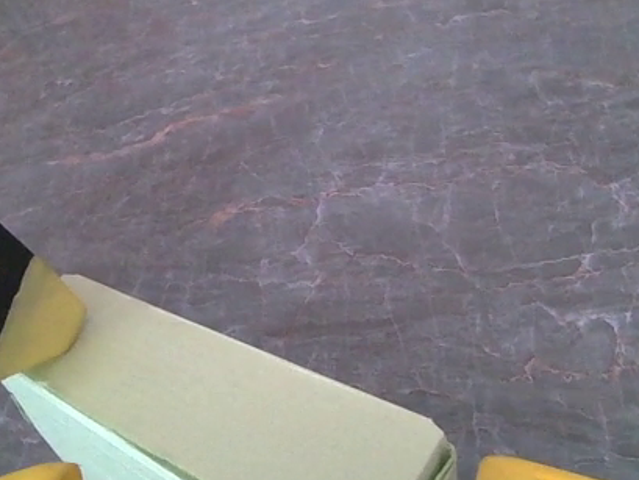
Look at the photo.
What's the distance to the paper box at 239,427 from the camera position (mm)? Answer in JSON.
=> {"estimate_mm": 148}
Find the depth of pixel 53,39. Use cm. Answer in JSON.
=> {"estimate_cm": 60.9}
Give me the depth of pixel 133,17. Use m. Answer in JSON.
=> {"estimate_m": 0.583}
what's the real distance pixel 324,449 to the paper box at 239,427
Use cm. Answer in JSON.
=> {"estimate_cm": 2.3}
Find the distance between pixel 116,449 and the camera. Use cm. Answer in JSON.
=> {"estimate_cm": 16.1}
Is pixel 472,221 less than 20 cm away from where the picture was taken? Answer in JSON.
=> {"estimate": false}
